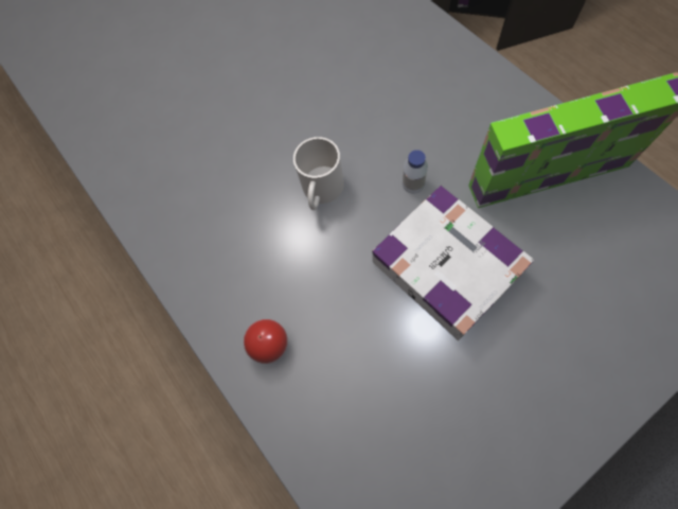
Estimate how far from the lens the mug at (318, 163) is. Round it. Tell me briefly.
=> 90 cm, roughly.
For the spot at pixel (154, 170) and the box at (450, 261), whose distance to the camera is larger? Tell me briefly.
=> Probably the spot at pixel (154, 170).
Could you work out the distance between the spot at pixel (57, 225) and the box at (450, 261)? Round it. Answer in a sentence.
=> That's roughly 148 cm.
